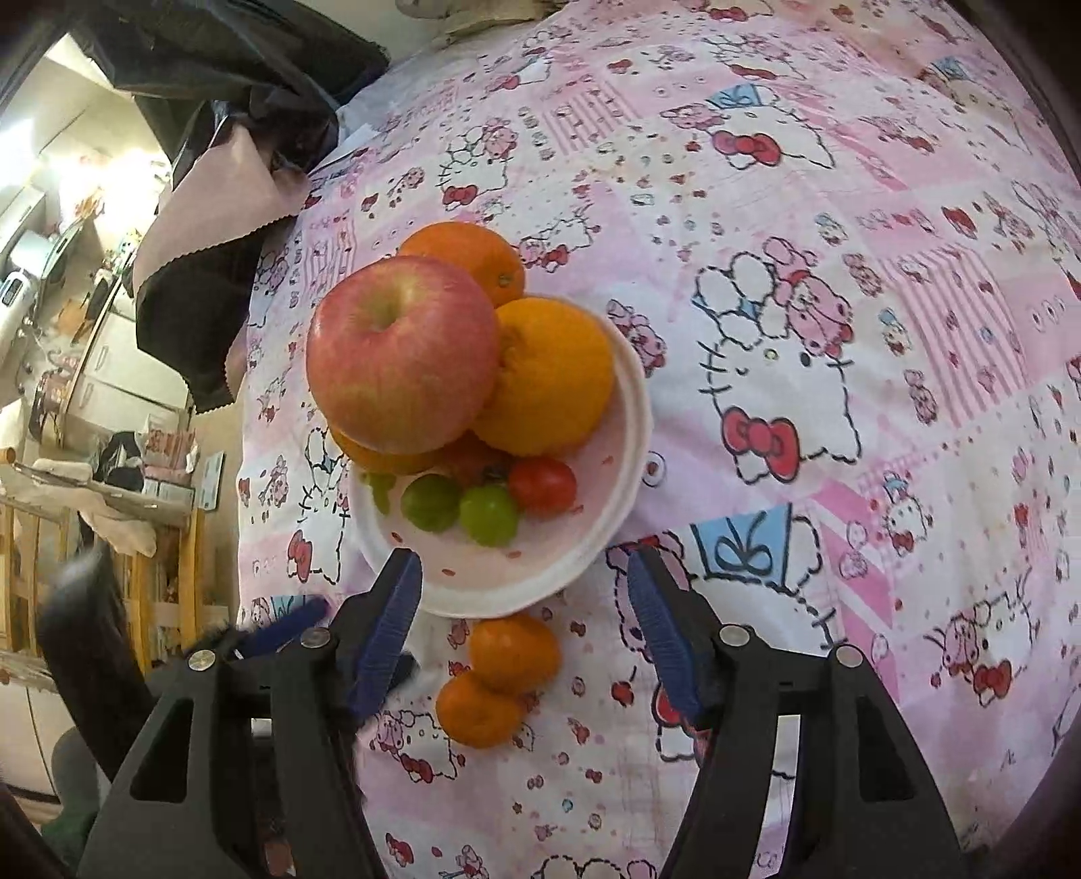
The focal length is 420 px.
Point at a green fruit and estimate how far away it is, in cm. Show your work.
Position in the image: (490, 514)
Opposite edges: (489, 485), (489, 546)
Span in the image = 546 - 485 = 61 px
Physical span ~ 3.3 cm
Distance from the camera = focal length * physical span / span in the image = 420 * 3.3 / 61 = 22.7 cm
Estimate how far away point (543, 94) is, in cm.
34.3
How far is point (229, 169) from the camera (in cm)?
40.9
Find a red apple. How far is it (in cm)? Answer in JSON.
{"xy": [403, 343], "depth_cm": 13.5}
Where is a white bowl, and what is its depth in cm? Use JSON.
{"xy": [471, 581], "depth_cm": 21.9}
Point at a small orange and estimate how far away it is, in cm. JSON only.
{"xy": [474, 248], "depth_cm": 20.6}
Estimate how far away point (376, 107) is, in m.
0.660
